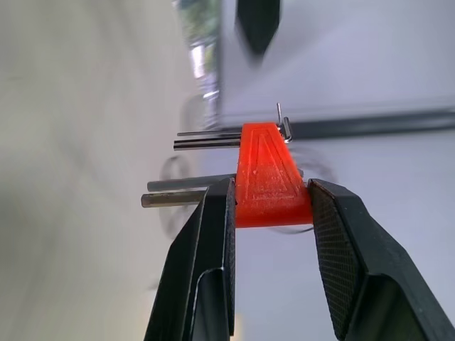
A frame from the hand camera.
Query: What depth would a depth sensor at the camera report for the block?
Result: Somewhere near 107 mm.
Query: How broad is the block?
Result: Around 24 mm across.
